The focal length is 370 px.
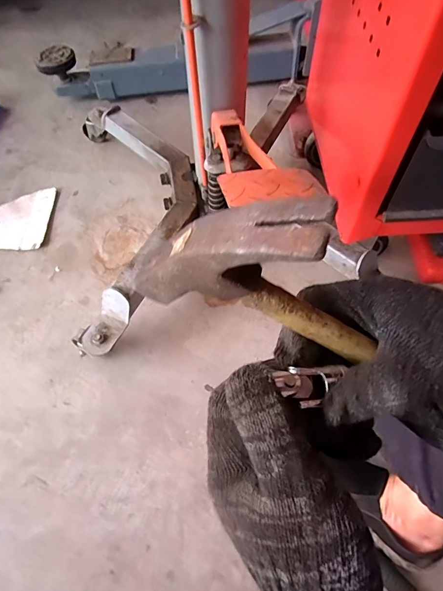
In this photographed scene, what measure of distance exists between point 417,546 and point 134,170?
1020 mm

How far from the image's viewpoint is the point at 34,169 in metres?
1.052

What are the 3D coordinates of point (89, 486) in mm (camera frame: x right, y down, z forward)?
(-231, 334, 650)

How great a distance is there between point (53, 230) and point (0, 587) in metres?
0.724

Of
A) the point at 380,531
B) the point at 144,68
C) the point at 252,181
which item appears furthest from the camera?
the point at 144,68

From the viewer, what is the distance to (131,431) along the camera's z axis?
700 millimetres

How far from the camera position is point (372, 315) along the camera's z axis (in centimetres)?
21.8

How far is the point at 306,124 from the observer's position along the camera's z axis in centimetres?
106.7

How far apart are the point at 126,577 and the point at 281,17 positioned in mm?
1396

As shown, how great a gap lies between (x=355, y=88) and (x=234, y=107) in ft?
1.191

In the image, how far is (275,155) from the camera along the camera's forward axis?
1.076 m

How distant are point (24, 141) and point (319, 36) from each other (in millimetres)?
885

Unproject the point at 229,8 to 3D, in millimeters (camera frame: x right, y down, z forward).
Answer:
(10, -396, 510)

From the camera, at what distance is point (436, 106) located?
1.618 feet

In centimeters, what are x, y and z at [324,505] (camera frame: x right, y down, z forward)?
(4.7, 9.7, 17.4)

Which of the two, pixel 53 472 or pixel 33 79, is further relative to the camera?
pixel 33 79

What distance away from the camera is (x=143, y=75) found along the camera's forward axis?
1138 millimetres

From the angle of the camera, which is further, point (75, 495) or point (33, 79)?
point (33, 79)

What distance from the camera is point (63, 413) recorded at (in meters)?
0.713

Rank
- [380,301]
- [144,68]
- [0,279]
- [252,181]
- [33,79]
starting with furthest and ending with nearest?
[33,79], [144,68], [0,279], [252,181], [380,301]

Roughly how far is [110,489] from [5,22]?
1.899 metres

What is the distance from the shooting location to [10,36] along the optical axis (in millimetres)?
1482

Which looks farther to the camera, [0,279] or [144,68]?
[144,68]
